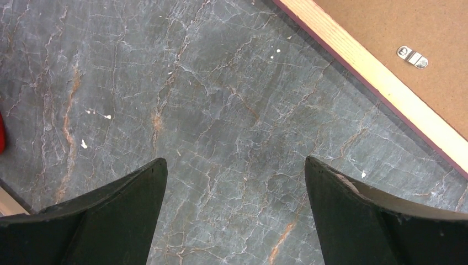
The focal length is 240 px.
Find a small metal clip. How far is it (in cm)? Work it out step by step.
Location: (411, 56)
Endpoints: (399, 48), (426, 65)
Size in the image = sqrt((426 - 399)^2 + (65 - 48)^2) = 32 px
Physical size: about 2.4 cm
Depth = focal length * physical size / size in the image = 240 * 2.4 / 32 = 18.0 cm
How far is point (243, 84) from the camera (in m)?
0.215
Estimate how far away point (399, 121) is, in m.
0.196
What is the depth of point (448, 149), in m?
0.175
